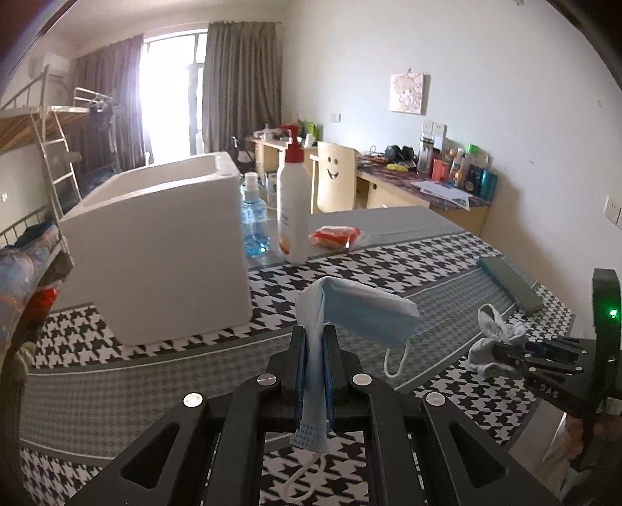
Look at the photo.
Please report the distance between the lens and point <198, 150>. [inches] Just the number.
120.6
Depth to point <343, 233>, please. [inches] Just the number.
16.1
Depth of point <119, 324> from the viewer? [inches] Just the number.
7.4
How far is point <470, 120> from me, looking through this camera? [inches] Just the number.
35.4
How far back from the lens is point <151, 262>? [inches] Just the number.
6.8
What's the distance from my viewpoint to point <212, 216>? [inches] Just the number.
7.0
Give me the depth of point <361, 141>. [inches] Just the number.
70.1
